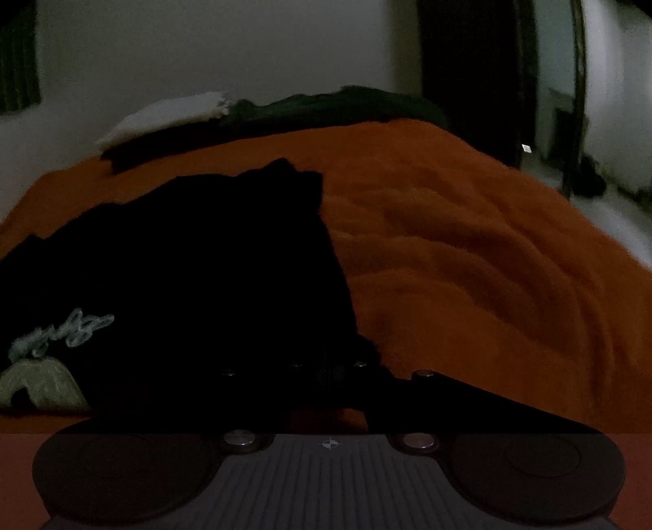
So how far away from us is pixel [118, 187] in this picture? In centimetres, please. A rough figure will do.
approximately 50 centimeters
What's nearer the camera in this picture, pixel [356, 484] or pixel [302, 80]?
pixel [356, 484]
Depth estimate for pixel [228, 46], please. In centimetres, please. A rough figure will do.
approximately 88 centimeters
